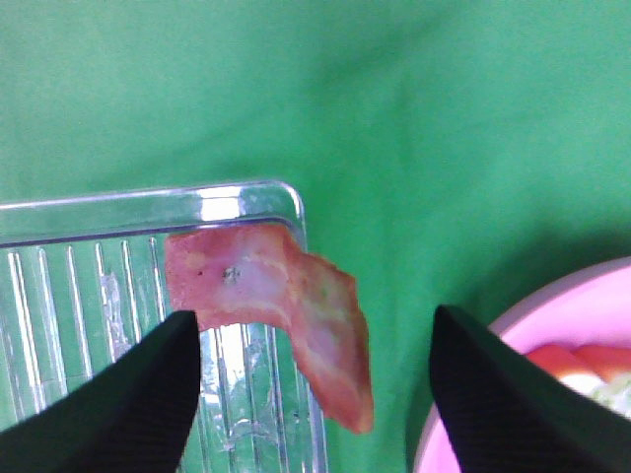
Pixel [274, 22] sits 19.2cm from the camera.
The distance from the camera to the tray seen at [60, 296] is 20.0cm.
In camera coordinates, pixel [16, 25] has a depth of 18.7cm.
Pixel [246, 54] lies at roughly 19.3cm from the camera.
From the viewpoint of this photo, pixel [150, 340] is 9.9cm away.
